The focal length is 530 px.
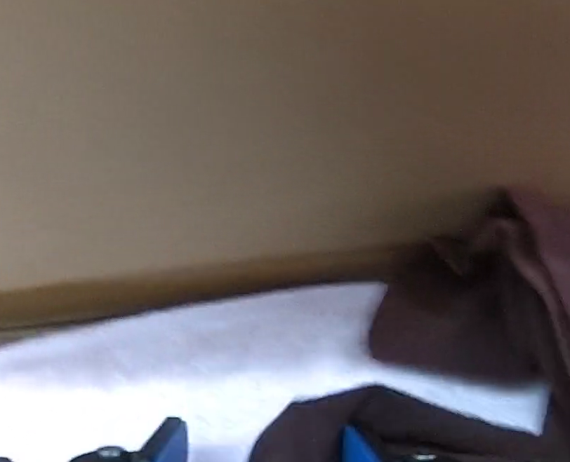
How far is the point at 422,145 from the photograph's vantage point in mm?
138

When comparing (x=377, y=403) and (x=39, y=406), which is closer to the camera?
(x=377, y=403)

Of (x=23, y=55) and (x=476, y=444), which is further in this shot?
(x=476, y=444)

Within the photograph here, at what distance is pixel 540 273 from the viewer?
15.3 cm

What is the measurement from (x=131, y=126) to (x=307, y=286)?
0.324ft

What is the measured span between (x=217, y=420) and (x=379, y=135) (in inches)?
4.25

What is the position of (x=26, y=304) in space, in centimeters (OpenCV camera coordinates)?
(-10.0, 2.6, 18.4)

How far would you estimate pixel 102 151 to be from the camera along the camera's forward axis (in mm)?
126

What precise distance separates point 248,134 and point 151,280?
0.249 feet

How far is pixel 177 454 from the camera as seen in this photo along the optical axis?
12.0cm

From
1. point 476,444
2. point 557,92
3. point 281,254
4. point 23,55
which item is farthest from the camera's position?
point 281,254

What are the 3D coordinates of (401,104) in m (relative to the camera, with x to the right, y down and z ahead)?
(0.028, -0.032, 0.124)

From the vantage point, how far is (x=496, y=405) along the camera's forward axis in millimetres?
155

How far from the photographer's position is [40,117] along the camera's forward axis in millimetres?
114

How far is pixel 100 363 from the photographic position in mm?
187

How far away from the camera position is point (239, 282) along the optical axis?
187 millimetres

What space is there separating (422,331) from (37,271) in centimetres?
13.4

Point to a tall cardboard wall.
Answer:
(222, 83)
